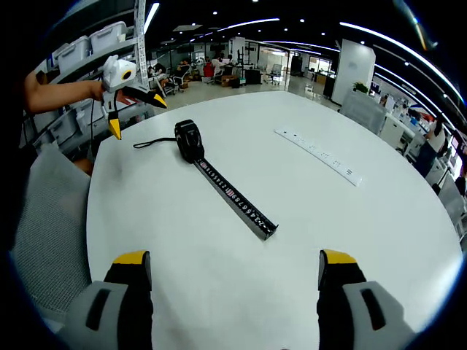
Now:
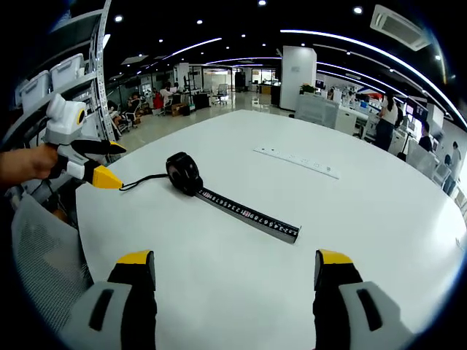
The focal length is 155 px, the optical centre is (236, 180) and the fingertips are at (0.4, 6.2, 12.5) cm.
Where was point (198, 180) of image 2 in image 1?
[199, 149]
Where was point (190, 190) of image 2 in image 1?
[189, 157]
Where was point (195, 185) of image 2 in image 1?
[194, 153]
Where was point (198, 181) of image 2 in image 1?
[198, 149]
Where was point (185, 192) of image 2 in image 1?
[185, 158]
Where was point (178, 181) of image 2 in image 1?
[181, 147]
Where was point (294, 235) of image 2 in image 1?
[267, 231]
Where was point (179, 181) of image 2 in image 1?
[181, 147]
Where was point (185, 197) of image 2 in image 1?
[185, 163]
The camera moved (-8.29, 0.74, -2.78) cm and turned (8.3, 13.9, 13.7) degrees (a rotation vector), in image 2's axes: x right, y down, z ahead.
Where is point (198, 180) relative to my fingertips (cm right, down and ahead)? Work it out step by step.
Match in image 1: (199, 149)
Lens distortion: small
With the camera's turn undone = (199, 149) rotated by (-8.3, -13.9, -13.7) degrees = (153, 185)
Disparity in x = 153 − 198 = -45 px
Pixels from centre = 153 − 236 = -83 px
Depth = (focal length × move right − pixels from centre × move ahead) ÷ disparity = (155 × (-8.29) − (-83) × (-2.78)) ÷ (-45) = (-1284.95 − 230.74) ÷ (-45) = -1515.69 ÷ (-45) = 33.7 cm
Right of the camera = (x − centre x) × depth ÷ focal length = (198 − 236) × 33.7 ÷ 155 = -8.3 cm
Down from the camera = (y − centre y) × depth ÷ focal length = (180 − 180) × 33.7 ÷ 155 = 0.0 cm
Offset = (right, down, depth) − fingertips = (-8.3, 0.0, 33.7) − (0.4, 6.2, 12.5) = (-8.7, -6.2, 21.2) cm
Between the fingers? no
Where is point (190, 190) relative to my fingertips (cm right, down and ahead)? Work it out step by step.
Match in image 1: (189, 157)
Lens distortion: small
With the camera's turn undone = (189, 157) rotated by (-8.3, -13.9, -13.7) degrees = (142, 196)
Disparity in x = 142 − 190 = -48 px
Pixels from centre = 142 − 236 = -94 px
Depth = (focal length × move right − pixels from centre × move ahead) ÷ disparity = (155 × (-8.29) − (-94) × (-2.78)) ÷ (-48) = (-1284.95 − 261.32) ÷ (-48) = -1546.27 ÷ (-48) = 32.2 cm
Right of the camera ≈ -9.9 cm
Down from the camera ≈ 2.2 cm
Offset = (right, down, depth) − fingertips = (-9.9, 2.2, 32.2) − (0.4, 6.2, 12.5) = (-10.3, -4.0, 19.7) cm
Between the fingers? no
